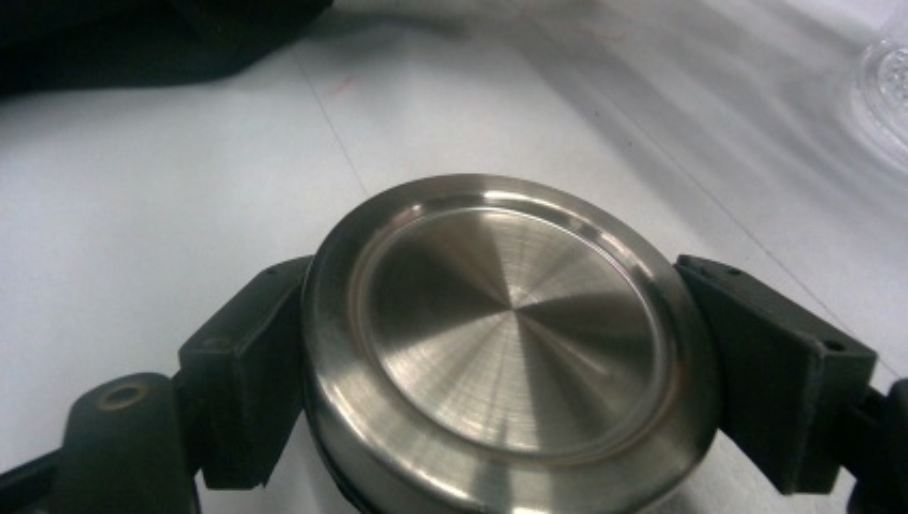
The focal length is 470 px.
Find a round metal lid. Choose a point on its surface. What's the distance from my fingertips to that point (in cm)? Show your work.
Where the fingertips would meet: at (489, 292), depth ~ 11.2 cm
Round metal lid: at (512, 392), depth ~ 6.8 cm
Forward = object depth - fingertip depth = 6.8 - 11.2 = -4.4 cm
Right of the fingertips ~ 0.0 cm
Down from the fingertips ~ 1.2 cm
Distance = sqrt(forward**2 + right**2 + down**2) = sqrt((-4.4)**2 + 0.0**2 + 1.2**2) = 4.6 cm
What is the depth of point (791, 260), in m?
0.126
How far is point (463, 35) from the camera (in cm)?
18.1
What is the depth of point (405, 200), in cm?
8.8
